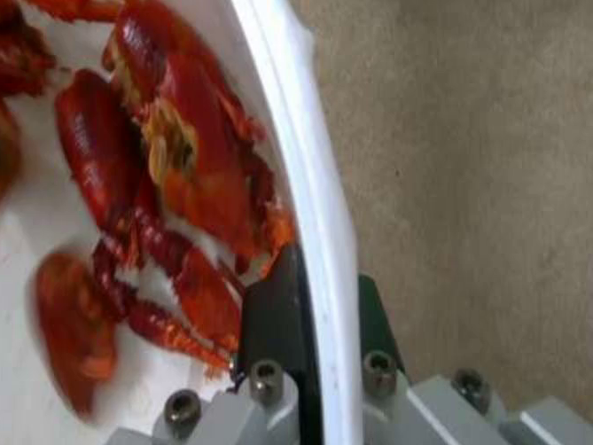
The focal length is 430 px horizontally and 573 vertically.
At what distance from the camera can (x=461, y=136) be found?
672 mm

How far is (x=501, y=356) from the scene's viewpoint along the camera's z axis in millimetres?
668

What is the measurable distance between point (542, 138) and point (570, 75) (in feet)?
0.22

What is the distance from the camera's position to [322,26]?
745 mm

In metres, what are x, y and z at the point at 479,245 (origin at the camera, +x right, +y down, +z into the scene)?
(0.275, 0.027, 0.670)

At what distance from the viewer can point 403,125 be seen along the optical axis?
70.9cm

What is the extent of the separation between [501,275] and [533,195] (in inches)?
3.82

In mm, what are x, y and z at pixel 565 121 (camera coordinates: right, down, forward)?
(362, -101, 605)

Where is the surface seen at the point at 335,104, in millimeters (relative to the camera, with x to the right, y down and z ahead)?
(67, -151, 751)

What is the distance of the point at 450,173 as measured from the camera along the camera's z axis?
683 mm

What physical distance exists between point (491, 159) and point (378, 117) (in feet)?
0.58

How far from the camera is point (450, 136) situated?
67.9 cm

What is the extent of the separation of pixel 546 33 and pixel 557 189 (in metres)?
0.16

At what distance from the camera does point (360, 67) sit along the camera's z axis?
0.73 metres

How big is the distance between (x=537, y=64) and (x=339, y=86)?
28.7cm

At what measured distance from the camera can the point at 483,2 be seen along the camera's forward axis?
2.132 feet

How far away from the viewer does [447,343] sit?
706mm

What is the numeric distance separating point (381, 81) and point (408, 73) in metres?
0.04
